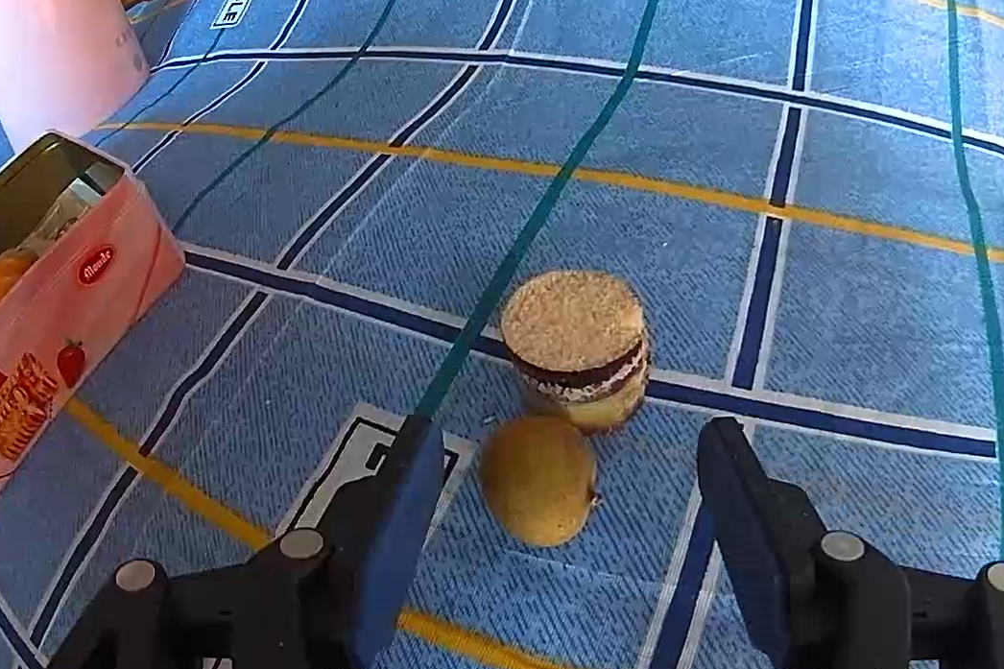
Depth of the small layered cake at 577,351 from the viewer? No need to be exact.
0.13 metres
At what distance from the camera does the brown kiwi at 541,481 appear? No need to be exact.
0.12 metres
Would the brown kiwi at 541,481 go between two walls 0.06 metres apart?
yep
